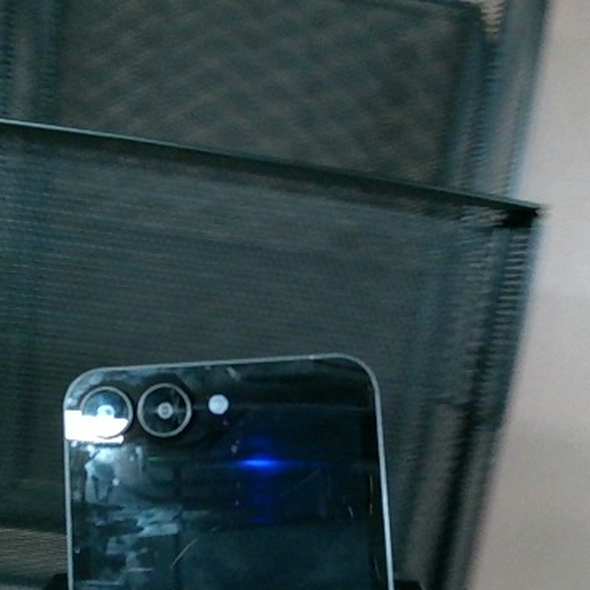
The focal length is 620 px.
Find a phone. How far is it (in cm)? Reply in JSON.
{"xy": [233, 582], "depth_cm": 14.3}
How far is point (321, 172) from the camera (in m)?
0.228
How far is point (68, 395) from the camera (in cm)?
14.3
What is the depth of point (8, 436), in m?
0.374
